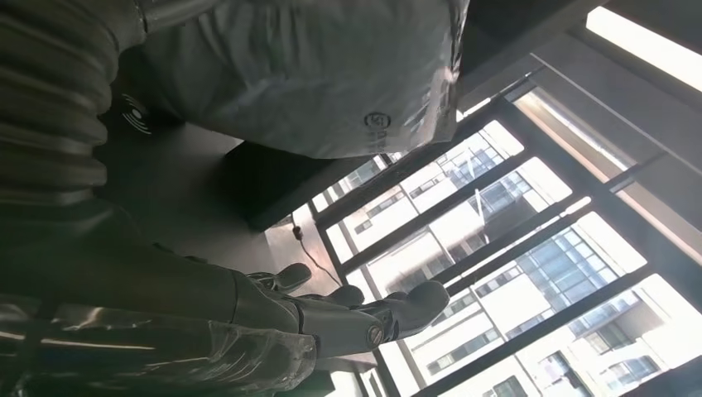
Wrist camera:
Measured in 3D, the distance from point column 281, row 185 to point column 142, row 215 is 19.6 cm.
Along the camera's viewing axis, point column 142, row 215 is 28.9 cm out.
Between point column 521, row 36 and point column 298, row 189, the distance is 32.2 cm.
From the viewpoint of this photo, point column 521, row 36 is 41.2 cm away.
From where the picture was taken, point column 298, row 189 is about 45.6 cm away.
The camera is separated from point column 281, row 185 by 46.5 cm.
